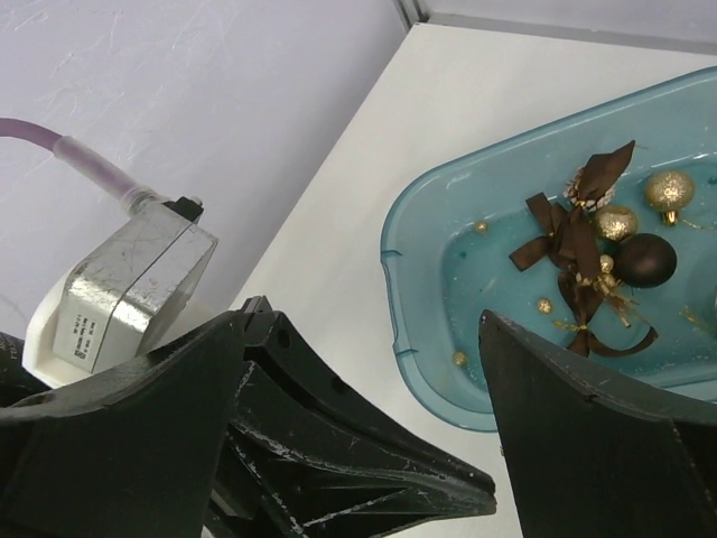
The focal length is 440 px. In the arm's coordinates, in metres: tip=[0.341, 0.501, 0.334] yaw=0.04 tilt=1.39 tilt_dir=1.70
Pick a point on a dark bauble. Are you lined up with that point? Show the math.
Dark bauble: at (645, 260)
Going straight down, the gripper lands at: (516, 430)
Error right in the image ~ 0.131 m
Error up in the image ~ 0.119 m
Image right, in the arm's axes = (cos(yaw), sin(yaw)) = (cos(0.04), sin(0.04)) = (0.999, 0.040)
Image up, in the arm's axes = (-sin(yaw), cos(yaw)) = (-0.040, 0.999)
Move = error right * image right + error up * image up = 0.131 * (0.999, 0.040) + 0.119 * (-0.040, 0.999) = (0.126, 0.124) m
Goal = tip + move = (0.341, 0.501) + (0.126, 0.124) = (0.467, 0.625) m
Length of the move = sqrt(0.126**2 + 0.124**2) = 0.177 m
Lined up (within 0.02 m)? 0.177 >= 0.02, so no
